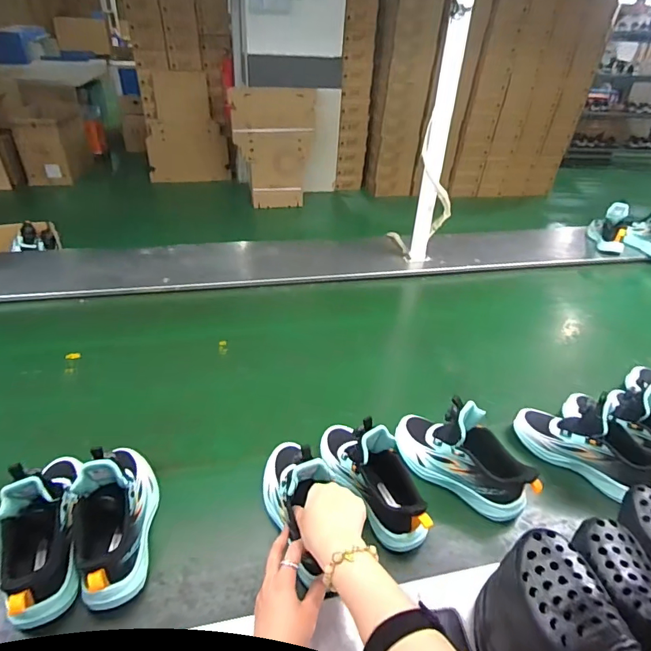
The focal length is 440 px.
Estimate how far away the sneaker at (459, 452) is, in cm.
67.2
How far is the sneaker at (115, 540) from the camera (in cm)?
56.3
